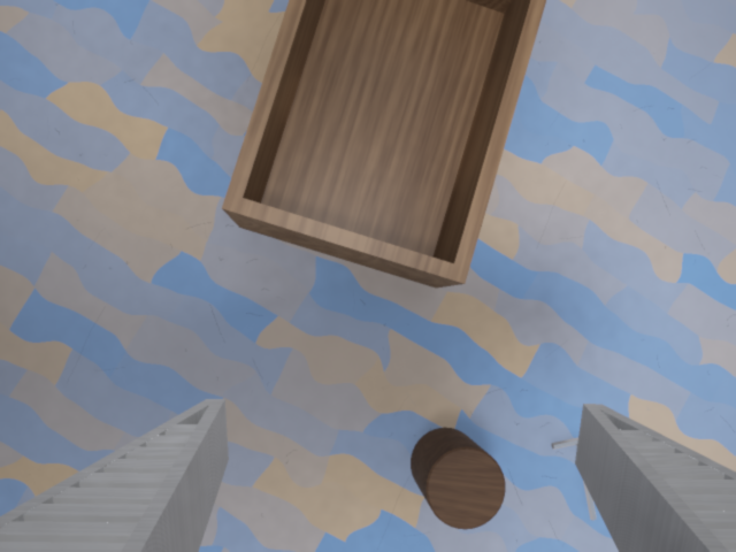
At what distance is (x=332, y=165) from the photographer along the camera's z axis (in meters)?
0.303

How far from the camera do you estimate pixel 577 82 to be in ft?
1.053

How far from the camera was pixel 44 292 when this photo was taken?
290 mm

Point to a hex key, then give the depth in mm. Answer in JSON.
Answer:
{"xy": [588, 497], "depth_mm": 307}

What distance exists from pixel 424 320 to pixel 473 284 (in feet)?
0.105

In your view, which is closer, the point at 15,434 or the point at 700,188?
the point at 15,434

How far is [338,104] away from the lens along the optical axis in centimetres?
30.5

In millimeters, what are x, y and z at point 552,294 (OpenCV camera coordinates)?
(98, 10, 314)

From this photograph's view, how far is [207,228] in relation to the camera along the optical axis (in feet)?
0.980

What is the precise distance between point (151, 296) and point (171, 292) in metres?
0.010

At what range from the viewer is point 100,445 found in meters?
0.289

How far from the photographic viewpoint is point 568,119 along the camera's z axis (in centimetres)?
31.9

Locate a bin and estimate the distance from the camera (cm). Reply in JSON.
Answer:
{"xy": [384, 130], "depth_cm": 30.7}

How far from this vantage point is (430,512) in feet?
0.990

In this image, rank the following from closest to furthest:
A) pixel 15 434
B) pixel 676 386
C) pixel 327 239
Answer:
pixel 327 239
pixel 15 434
pixel 676 386

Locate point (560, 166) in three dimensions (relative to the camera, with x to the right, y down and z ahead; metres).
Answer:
(0.104, -0.059, 0.318)

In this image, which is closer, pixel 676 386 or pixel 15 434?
pixel 15 434

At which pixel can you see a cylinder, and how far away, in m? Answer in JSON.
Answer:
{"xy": [458, 478], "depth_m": 0.260}

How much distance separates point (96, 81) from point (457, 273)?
20.6 centimetres

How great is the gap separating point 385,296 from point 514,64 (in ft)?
0.413
